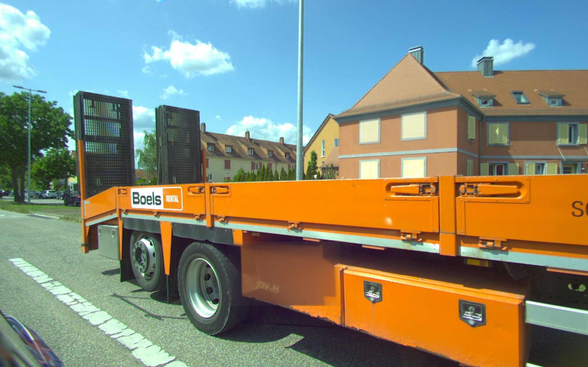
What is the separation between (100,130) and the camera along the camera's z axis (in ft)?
19.2

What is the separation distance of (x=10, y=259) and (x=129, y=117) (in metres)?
4.24

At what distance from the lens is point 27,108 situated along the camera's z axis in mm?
28939

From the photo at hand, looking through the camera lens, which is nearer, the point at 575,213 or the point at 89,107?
the point at 575,213

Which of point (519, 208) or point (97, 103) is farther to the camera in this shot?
point (97, 103)

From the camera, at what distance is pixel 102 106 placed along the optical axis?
575 cm

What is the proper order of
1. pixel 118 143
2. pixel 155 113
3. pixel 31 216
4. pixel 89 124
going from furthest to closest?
pixel 31 216 → pixel 155 113 → pixel 118 143 → pixel 89 124

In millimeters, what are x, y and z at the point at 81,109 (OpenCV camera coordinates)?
(-3697, -1252, 5415)

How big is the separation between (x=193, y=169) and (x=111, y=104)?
80.4 inches

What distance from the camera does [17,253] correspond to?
7.37 m

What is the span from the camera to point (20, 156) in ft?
96.9

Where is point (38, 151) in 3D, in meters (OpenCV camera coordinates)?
(-25.22, -3.11, 30.66)

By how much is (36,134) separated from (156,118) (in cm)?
2980

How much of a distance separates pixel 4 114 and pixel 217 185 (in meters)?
39.4

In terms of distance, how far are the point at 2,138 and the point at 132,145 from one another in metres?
29.8

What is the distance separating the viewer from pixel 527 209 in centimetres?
147

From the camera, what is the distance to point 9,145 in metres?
27.9

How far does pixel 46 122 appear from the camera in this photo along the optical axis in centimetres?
2908

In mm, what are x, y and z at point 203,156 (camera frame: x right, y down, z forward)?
(-2089, -610, 7254)

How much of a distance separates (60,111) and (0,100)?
4544 mm

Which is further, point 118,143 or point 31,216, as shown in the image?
point 31,216

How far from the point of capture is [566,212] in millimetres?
1414

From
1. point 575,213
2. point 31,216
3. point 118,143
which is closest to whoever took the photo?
point 575,213
